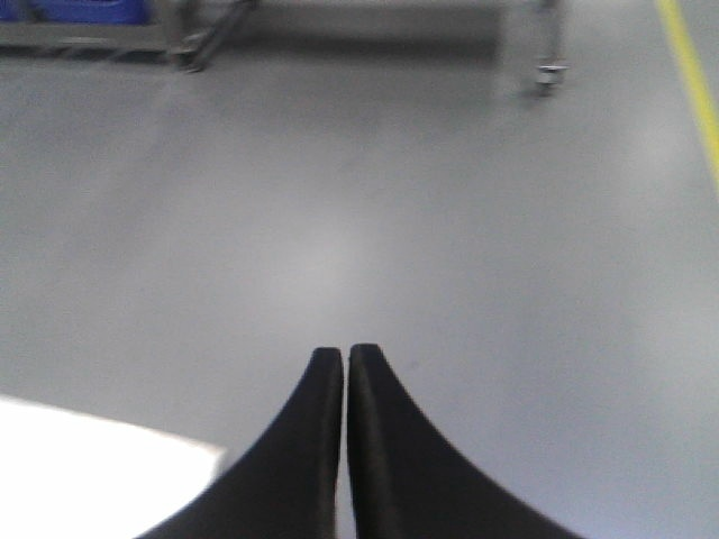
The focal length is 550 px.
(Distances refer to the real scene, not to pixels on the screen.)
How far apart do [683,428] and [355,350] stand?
1240 mm

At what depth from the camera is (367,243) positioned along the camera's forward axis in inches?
60.63

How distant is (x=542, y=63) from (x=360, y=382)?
6.767ft

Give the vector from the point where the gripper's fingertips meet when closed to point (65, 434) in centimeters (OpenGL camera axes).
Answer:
(-19.4, -10.1, -26.9)

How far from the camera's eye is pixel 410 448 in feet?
0.258

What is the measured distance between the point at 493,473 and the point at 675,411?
1.308 ft

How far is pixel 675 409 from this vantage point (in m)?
1.132

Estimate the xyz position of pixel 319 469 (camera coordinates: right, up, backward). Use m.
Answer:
(-0.003, -0.030, -0.073)

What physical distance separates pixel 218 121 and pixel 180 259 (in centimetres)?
69.4

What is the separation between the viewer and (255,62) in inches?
92.32

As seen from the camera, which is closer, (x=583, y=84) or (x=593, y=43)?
(x=583, y=84)

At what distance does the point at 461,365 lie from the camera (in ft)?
4.089

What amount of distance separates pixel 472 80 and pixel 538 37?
420 millimetres

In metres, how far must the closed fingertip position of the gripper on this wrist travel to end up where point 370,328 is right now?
1.233

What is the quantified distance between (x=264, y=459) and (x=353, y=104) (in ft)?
6.682

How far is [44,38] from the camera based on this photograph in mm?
2468

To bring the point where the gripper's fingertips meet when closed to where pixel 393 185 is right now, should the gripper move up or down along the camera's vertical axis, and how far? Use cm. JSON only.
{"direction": "up", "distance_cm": 21.3}

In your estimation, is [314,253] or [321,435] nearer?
[321,435]

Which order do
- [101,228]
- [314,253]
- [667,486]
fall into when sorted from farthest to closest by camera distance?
[101,228] > [314,253] > [667,486]

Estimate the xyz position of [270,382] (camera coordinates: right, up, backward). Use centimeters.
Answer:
(-17.1, -31.3, -126.4)

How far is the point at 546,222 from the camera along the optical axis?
60.14 inches

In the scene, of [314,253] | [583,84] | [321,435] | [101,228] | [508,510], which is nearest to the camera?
[508,510]

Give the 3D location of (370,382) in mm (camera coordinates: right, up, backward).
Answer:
(4, -24, -98)

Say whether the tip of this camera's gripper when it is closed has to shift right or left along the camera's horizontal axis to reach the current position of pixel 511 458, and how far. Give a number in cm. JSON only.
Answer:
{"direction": "right", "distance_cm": 32.6}

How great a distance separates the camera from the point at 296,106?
2.075 metres

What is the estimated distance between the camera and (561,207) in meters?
1.565
